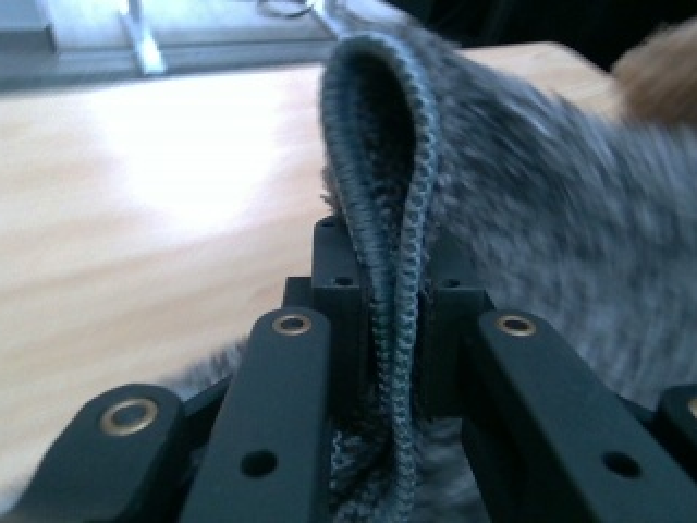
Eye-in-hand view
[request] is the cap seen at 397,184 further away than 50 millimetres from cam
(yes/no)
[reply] Yes
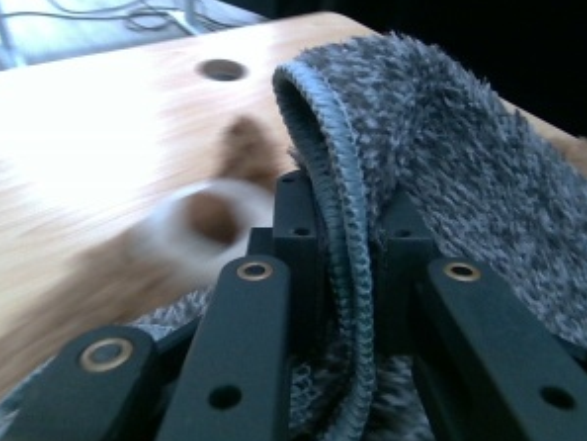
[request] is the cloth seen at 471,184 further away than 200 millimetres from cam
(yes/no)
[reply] No
